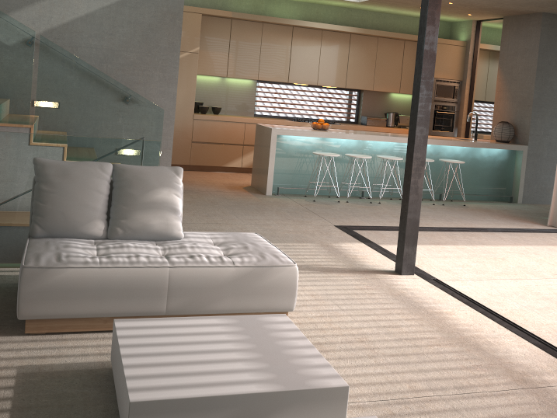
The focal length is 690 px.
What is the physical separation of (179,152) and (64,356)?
7.34m

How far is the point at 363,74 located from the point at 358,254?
6.07m

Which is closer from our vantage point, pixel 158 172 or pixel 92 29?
pixel 158 172

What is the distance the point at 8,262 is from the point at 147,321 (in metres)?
2.03

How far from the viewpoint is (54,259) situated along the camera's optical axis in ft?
13.0

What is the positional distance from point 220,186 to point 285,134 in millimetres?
1259

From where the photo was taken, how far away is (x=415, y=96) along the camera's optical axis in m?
5.56

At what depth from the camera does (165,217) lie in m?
4.62

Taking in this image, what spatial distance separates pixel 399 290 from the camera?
17.5ft

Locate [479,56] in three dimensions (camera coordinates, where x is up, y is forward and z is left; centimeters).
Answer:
(281, 1232, -373)

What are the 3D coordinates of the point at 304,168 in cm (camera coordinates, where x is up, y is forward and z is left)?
(55, 951, -36)

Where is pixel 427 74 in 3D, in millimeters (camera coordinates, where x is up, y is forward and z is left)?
(1098, 5486, -1221)

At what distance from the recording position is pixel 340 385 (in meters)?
2.98

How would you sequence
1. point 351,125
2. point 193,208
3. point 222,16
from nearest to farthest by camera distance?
1. point 193,208
2. point 222,16
3. point 351,125

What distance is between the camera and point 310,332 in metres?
4.31

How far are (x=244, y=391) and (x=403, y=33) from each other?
31.9 feet

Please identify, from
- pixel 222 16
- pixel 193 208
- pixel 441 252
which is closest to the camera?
pixel 441 252

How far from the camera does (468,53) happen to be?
11877 millimetres

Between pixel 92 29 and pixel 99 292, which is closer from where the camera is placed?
pixel 99 292

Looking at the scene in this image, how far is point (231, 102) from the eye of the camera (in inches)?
455

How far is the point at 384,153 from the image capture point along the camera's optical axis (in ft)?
32.2

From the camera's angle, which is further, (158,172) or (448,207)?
(448,207)

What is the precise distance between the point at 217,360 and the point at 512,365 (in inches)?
72.5
